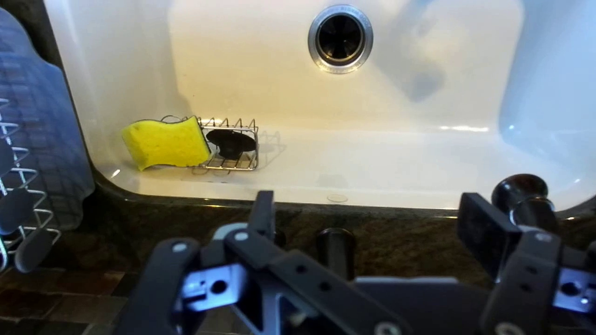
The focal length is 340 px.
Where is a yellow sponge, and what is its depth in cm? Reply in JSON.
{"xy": [162, 143], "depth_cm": 51.7}
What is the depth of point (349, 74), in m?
0.622
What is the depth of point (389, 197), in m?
0.507
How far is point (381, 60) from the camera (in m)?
0.606
